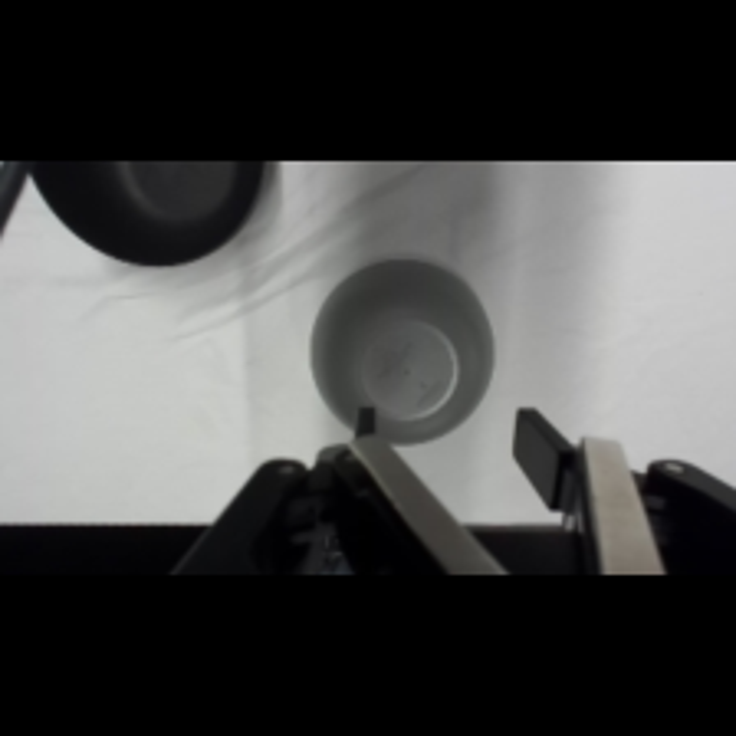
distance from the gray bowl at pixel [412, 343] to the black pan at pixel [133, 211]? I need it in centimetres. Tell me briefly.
Roughly 26.6 centimetres in a straight line.
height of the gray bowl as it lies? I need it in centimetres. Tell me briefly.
It's 5.5 centimetres tall.
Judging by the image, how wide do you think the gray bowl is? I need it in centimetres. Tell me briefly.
It measures about 15.9 centimetres.
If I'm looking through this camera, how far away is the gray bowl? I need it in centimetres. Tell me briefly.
Roughly 33.6 centimetres.
